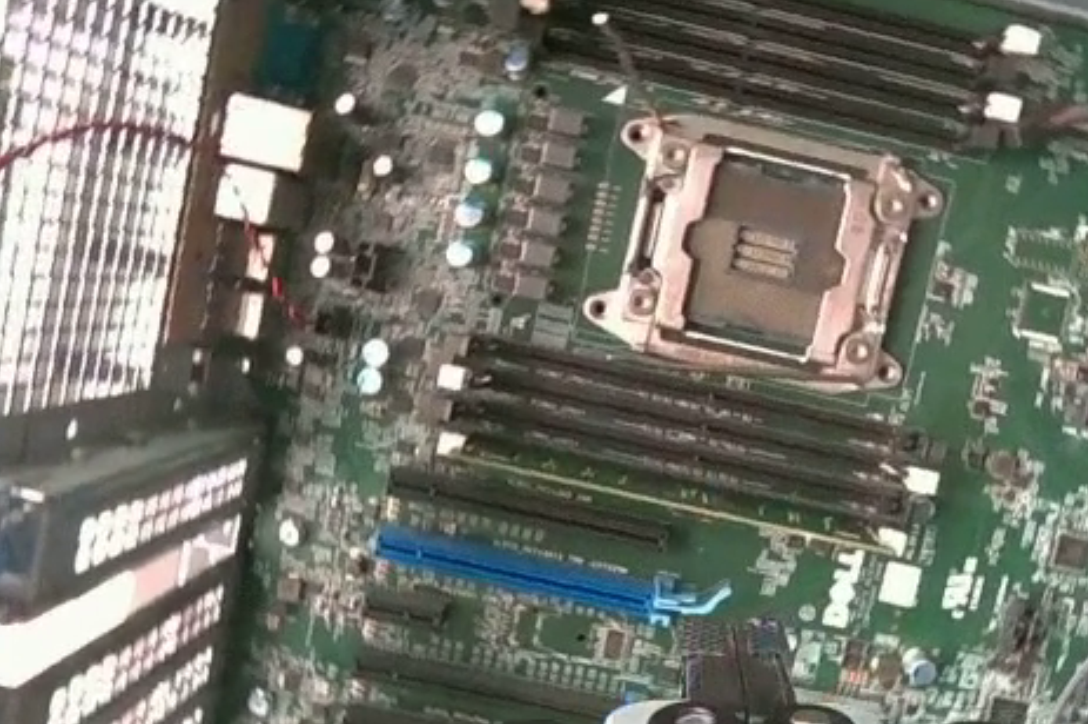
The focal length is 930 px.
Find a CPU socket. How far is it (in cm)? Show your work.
Pixel: (767, 240)
Edge pixels: (633, 227), (893, 282)
Size in the image = √((893 − 633)² + (282 − 227)²) = 266 px
True size ≈ 8.3 cm
Depth = focal length × true size ÷ size in the image = 930 × 8.3 ÷ 266 = 29.0 cm
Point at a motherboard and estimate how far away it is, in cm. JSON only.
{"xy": [710, 306], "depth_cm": 29.4}
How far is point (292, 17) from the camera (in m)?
0.283
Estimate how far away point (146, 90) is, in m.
0.228
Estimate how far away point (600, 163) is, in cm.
29.3
